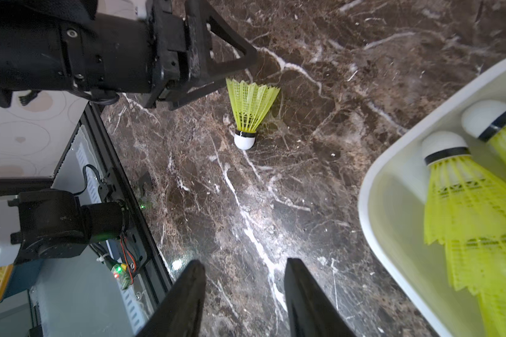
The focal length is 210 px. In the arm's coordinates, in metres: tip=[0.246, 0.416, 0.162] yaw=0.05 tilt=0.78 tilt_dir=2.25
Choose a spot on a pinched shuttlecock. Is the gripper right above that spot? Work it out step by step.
Pinched shuttlecock: pixel (253, 98)
Spot straight below the gripper: (315, 220)
Offset right in the image ≈ -0.050 m
Offset up in the image ≈ 0.124 m
Image right, in the arm's axes = (cos(yaw), sin(yaw)) = (cos(0.05), sin(0.05)) = (0.999, 0.050)
Image up, in the arm's axes = (-sin(yaw), cos(yaw)) = (-0.050, 0.999)
Move = offset right · image right + offset up · image up = -0.050 · (0.999, 0.050) + 0.124 · (-0.050, 0.999) = (-0.056, 0.121) m
Target = tip + move = (0.246, 0.416) + (-0.056, 0.121) = (0.190, 0.537) m
Length of the move = √((-0.056)² + 0.121²) = 0.133 m
Lined up (within 0.02 m)? 0.133 ≥ 0.02, so no
